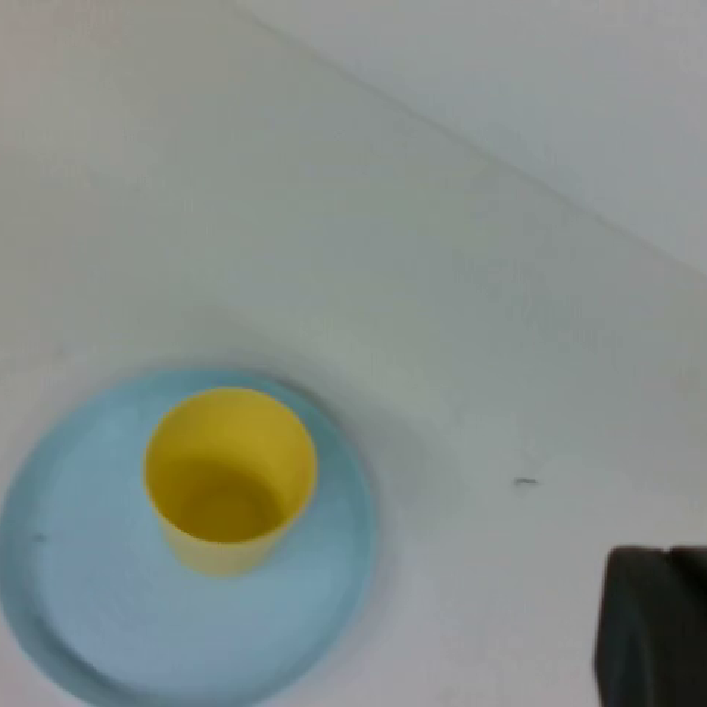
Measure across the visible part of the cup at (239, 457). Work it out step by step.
Physical size ≈ 8.3 cm
Edges: (170, 542), (283, 404)
Size in the image = √((283 − 170)² + (542 − 404)²) = 178 px
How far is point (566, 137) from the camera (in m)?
0.575
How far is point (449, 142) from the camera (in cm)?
61.8
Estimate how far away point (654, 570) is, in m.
0.104
